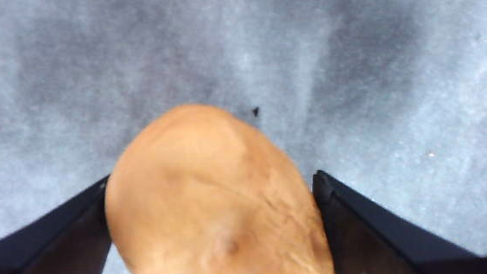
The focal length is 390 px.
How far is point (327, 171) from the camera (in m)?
0.163
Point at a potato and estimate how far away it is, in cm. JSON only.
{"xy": [213, 214], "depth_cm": 9.3}
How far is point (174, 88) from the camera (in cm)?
14.8
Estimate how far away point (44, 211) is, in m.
0.150
